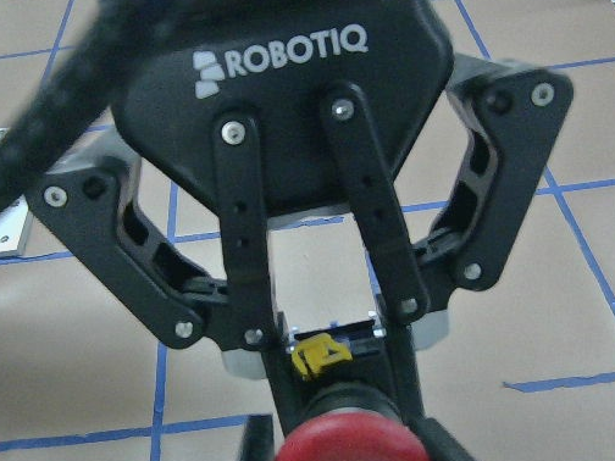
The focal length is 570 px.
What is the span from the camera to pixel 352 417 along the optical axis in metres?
0.139

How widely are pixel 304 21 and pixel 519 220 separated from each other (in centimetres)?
9.0

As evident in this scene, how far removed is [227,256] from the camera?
0.179 metres

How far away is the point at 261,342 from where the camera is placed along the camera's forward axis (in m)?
0.191

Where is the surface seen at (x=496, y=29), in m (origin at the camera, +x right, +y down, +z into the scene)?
(0.300, -0.319, 0.914)

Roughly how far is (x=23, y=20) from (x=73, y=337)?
2.464 ft

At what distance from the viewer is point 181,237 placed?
26.80 inches

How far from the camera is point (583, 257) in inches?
24.39

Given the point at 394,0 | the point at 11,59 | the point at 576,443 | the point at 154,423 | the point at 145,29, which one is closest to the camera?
the point at 145,29

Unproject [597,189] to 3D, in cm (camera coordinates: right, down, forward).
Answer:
(34.6, -4.9, 68.1)

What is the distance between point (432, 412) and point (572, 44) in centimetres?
64.0

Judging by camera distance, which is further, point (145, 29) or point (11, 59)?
point (11, 59)

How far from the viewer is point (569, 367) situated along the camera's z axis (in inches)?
21.21

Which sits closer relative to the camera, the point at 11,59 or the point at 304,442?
the point at 304,442

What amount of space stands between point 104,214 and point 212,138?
0.040 m

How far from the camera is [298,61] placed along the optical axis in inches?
6.37

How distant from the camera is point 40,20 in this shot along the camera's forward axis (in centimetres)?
106.4

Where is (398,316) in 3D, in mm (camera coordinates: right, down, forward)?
(30, 28, 187)

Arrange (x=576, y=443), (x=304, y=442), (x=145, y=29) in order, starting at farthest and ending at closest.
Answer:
(x=576, y=443), (x=304, y=442), (x=145, y=29)

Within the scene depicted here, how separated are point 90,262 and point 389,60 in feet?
0.359

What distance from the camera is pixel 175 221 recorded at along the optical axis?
0.699 metres

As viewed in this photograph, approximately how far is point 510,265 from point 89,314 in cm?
46.6

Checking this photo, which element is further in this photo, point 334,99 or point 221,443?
point 221,443
